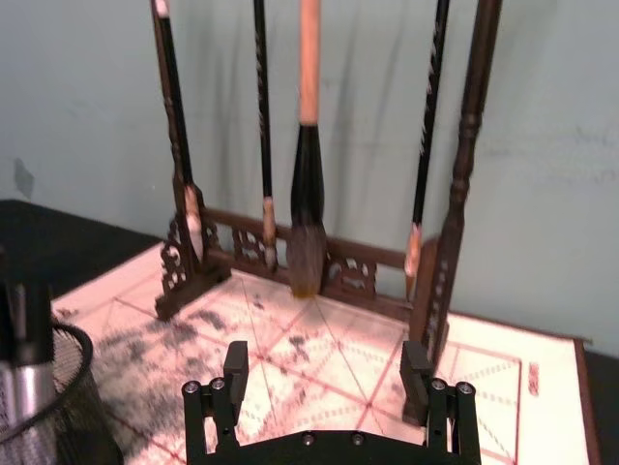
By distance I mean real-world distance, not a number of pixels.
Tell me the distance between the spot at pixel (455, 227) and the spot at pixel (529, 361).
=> 15.7 centimetres
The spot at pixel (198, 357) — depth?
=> 32.8 centimetres
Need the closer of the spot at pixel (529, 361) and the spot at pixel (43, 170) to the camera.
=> the spot at pixel (529, 361)
